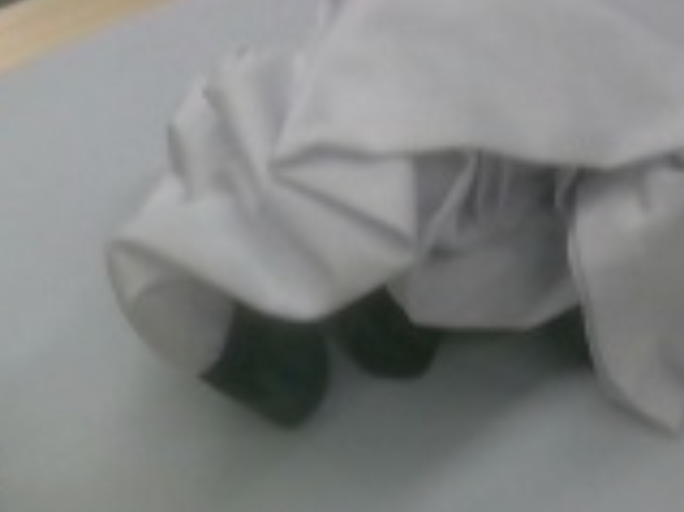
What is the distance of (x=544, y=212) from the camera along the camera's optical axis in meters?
0.233

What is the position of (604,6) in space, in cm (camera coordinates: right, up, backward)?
(6.1, 5.8, -22.5)

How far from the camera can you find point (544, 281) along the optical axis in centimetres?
23.6

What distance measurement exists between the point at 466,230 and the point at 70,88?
223mm

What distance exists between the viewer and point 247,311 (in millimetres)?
222

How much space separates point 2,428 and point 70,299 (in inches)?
2.02

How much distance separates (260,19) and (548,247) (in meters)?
0.225

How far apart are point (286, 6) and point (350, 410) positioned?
0.759 ft

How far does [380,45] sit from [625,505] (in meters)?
0.124

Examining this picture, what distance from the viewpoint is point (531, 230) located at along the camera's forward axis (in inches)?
9.16

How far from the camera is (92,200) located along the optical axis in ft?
1.078

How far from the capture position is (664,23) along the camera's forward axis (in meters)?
0.387

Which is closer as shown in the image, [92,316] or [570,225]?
[570,225]

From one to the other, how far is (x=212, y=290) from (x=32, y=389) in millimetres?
88

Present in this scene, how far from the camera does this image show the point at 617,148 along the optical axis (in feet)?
0.691

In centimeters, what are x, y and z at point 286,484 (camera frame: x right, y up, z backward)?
(-1.5, -5.8, -23.5)

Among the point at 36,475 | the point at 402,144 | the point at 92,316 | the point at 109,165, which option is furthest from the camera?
the point at 109,165

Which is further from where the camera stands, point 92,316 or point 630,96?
point 92,316

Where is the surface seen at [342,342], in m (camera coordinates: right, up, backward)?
(0.000, -0.025, -0.267)

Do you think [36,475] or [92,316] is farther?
[92,316]

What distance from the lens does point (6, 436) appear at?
9.93 inches

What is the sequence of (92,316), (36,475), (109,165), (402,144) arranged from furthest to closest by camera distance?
(109,165)
(92,316)
(36,475)
(402,144)

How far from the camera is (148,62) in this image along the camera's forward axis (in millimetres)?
394
